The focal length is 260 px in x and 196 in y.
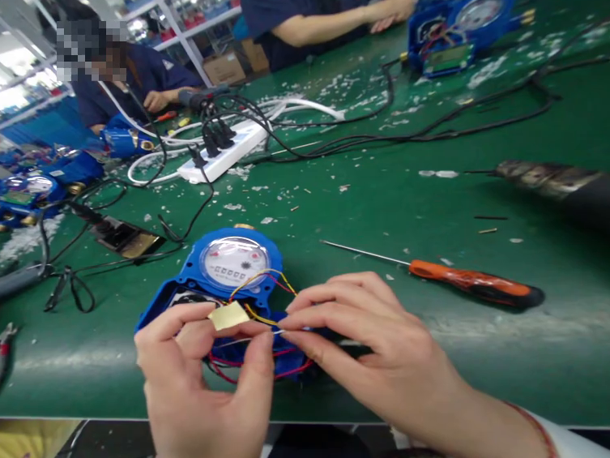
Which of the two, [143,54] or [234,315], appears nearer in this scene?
[234,315]

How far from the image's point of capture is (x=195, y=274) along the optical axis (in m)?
0.200

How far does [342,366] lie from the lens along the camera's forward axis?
15.4cm

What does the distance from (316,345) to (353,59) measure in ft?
3.188

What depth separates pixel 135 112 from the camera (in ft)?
3.064

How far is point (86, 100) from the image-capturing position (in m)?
0.857

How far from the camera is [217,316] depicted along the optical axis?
140 millimetres

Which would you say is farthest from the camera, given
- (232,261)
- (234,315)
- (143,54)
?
(143,54)

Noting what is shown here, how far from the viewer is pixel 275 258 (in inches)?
9.17

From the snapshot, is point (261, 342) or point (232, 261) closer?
point (261, 342)

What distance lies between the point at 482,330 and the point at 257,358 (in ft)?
0.592

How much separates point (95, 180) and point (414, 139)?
822 millimetres

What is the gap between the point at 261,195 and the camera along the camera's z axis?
419 mm

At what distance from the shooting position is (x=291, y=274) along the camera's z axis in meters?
0.299

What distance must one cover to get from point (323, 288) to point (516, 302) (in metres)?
0.152

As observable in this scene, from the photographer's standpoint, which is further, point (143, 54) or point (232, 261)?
point (143, 54)

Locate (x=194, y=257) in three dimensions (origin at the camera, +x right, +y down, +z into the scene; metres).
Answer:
(-0.094, 0.032, 0.206)

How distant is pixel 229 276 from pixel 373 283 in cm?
11.6

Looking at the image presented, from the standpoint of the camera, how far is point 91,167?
0.618 metres

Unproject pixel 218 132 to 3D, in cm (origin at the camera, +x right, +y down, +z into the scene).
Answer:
(-17.2, -25.9, 49.6)

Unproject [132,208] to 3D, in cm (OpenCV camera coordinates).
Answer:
(-36.9, -5.8, 48.9)

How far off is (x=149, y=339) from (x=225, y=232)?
133 mm

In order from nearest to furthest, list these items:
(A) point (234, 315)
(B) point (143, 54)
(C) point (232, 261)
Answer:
(A) point (234, 315), (C) point (232, 261), (B) point (143, 54)
